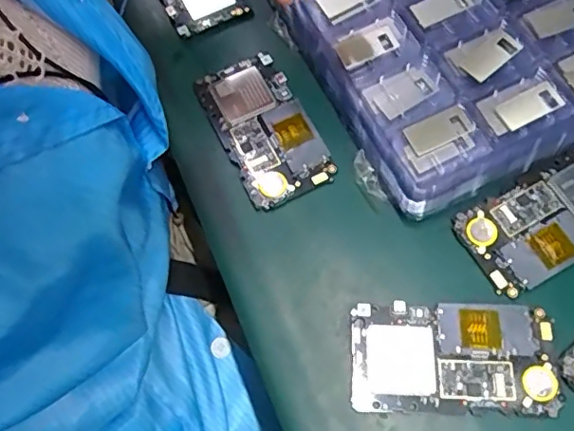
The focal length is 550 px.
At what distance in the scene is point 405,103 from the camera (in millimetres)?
390

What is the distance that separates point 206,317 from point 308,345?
0.191m

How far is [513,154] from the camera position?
36.5 centimetres

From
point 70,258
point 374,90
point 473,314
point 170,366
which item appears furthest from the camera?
point 170,366

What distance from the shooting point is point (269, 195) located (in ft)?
1.310

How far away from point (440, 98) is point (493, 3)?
3.58 inches

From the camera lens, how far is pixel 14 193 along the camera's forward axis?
0.231m

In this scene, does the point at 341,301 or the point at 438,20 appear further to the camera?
the point at 438,20

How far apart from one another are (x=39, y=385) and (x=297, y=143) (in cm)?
23.5

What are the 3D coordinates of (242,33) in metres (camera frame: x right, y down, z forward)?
(-0.037, -0.151, 0.458)

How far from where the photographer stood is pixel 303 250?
15.07 inches

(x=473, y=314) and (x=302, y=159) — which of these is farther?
(x=302, y=159)

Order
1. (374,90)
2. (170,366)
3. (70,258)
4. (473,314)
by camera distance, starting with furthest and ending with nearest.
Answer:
(170,366), (374,90), (473,314), (70,258)

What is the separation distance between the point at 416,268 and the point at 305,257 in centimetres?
7.6

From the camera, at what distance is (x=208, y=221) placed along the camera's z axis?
0.397m

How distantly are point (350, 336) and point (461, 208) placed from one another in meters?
0.118

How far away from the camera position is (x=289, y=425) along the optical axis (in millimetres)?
337

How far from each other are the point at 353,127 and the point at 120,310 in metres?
0.208

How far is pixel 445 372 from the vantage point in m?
0.342

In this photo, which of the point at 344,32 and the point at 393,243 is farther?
the point at 344,32

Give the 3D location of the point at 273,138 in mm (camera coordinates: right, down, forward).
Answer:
(-10, -58, 413)

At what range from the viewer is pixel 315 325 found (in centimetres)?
36.0

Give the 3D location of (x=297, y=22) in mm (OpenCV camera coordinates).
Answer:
(8, -150, 429)
